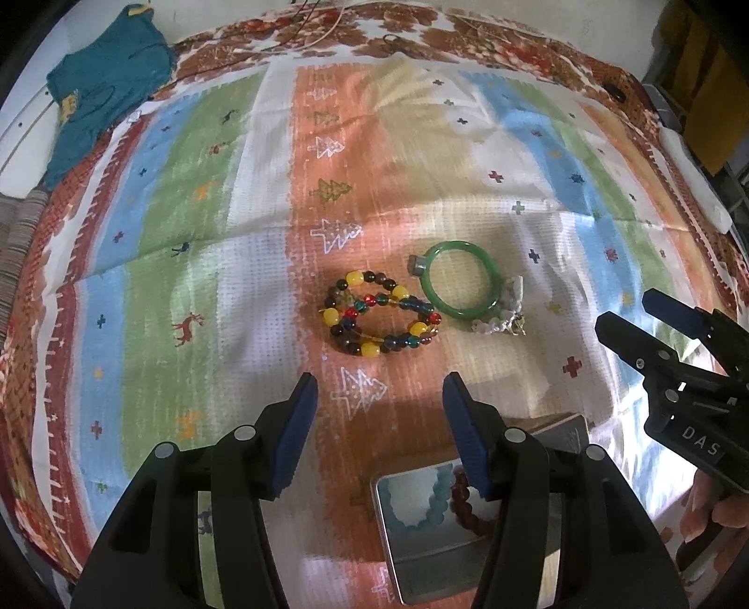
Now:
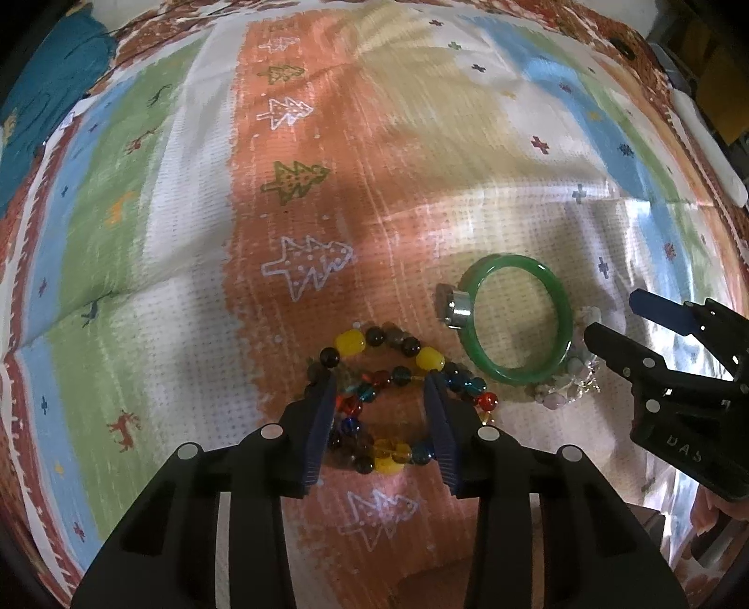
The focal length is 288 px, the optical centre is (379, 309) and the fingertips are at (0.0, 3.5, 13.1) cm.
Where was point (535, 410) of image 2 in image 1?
[473, 338]
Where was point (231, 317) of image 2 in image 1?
[286, 259]
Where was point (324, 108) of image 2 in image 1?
[351, 148]
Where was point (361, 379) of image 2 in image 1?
[359, 300]
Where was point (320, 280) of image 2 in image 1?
[342, 243]
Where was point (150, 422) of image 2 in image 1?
[214, 318]
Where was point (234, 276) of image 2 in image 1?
[293, 234]
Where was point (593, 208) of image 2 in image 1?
[529, 217]
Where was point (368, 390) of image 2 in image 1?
[362, 305]
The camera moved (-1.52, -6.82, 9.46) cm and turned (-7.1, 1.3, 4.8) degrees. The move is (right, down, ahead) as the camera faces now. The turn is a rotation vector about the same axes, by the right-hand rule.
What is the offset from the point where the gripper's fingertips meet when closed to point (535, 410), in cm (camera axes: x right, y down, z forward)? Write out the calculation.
Match in image 1: (473, 338)
Lens distortion: too large to triangulate
Depth by eye ≈ 13.7 cm
Right of the camera ≈ 8.7 cm
Down from the camera ≈ 5.7 cm
From the fingertips = (right, down, depth) − fingertips = (8.7, 5.7, 13.7) − (0.0, 3.5, 13.1) = (8.7, 2.2, 0.6) cm
Would the fingertips close on that exact spot? no
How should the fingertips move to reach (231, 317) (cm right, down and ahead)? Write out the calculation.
Match in image 1: (286, 259)
Lens distortion: small
Without the rotation = (286, 259) rotated by (7.1, -1.3, -4.8) degrees = (270, 229)
Shift in y = 229 − 317 = -88 px
Pixels from centre = 229 − 309 = -80 px
Depth = (focal length × move down − pixels from centre × move ahead) / shift = (288 × (-6.82) − (-80) × 9.46) / (-88) = (-1964.16 − (-756.8)) / (-88) = -1207.36 / (-88) = 13.7 cm
Right of the camera ≈ -7.8 cm
Down from the camera ≈ 0.5 cm
From the fingertips = (right, down, depth) − fingertips = (-7.8, 0.5, 13.7) − (0.0, 3.5, 13.1) = (-7.8, -3.0, 0.6) cm
Would the fingertips close on that exact spot? no
